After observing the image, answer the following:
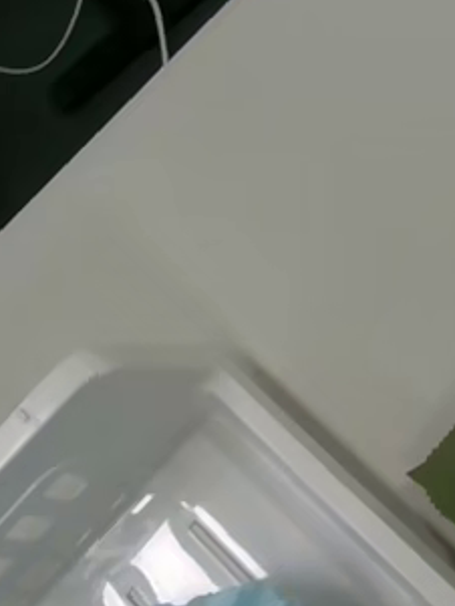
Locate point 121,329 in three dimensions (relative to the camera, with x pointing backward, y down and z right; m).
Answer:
(-0.461, 0.015, -0.059)

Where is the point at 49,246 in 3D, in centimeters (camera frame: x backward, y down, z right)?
(-48.9, -3.3, -10.5)

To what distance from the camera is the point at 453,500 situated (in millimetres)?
372

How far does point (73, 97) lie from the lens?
1.398 metres

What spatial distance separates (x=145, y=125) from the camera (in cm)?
49.5

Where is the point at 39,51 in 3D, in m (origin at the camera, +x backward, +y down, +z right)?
(-1.449, -0.440, -0.325)

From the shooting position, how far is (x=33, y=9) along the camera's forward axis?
147.4 centimetres

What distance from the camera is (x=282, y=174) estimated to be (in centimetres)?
46.0

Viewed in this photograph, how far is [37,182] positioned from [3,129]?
0.128m

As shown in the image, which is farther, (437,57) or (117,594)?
(437,57)

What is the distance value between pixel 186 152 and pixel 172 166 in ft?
0.039

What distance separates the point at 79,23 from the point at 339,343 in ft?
3.868

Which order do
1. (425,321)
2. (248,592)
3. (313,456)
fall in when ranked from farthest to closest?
(425,321) > (313,456) > (248,592)

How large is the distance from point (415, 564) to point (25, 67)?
4.254ft

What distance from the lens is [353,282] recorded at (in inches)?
16.93

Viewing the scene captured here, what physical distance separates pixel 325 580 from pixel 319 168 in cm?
22.7

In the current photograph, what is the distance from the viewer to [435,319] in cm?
41.2

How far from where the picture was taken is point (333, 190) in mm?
449

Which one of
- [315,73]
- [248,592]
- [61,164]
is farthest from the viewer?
[61,164]

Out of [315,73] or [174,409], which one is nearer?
[174,409]

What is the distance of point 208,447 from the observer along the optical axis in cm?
41.5

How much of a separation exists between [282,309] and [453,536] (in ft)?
0.496

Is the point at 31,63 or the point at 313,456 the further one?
the point at 31,63
